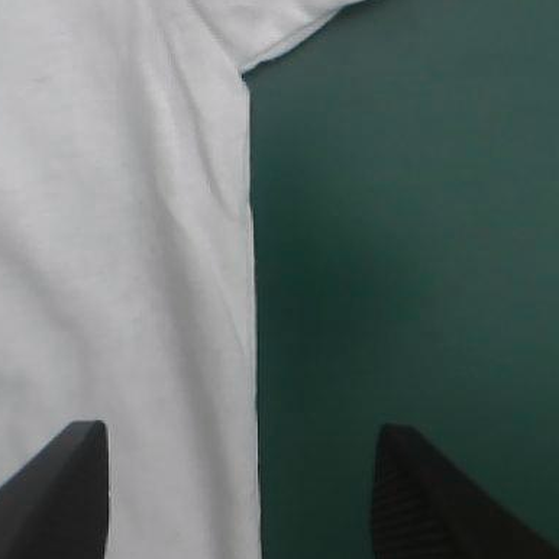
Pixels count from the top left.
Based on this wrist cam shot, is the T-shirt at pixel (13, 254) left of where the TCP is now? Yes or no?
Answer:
yes
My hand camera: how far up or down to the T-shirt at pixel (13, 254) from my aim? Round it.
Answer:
1 cm up
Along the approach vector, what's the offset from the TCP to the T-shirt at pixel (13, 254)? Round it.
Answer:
roughly 9 cm
